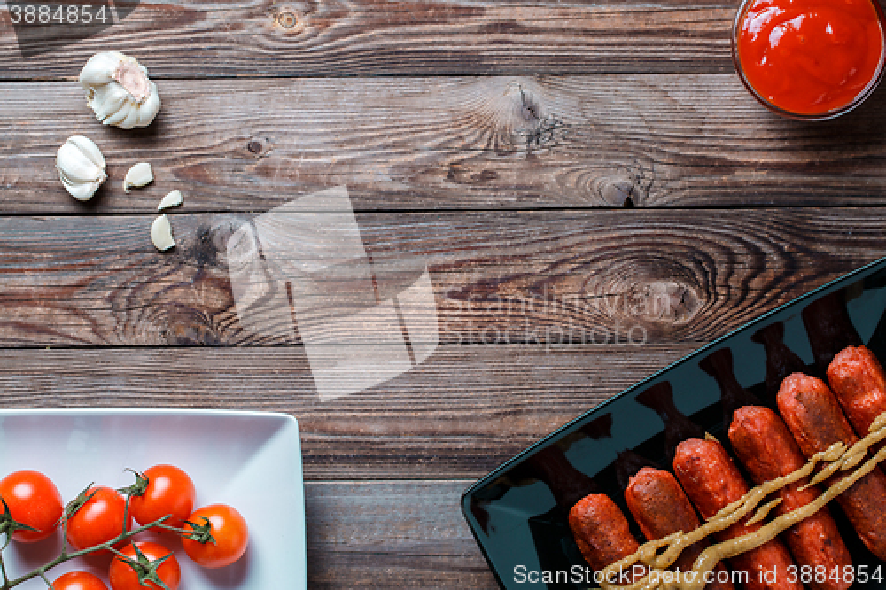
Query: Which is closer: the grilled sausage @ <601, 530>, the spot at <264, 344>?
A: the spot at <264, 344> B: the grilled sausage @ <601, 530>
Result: B: the grilled sausage @ <601, 530>
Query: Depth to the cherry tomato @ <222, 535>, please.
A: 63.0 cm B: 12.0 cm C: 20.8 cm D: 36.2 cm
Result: D: 36.2 cm
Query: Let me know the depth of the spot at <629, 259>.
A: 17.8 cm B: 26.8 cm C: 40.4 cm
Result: C: 40.4 cm
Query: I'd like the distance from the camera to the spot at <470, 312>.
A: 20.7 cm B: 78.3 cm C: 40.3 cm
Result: C: 40.3 cm
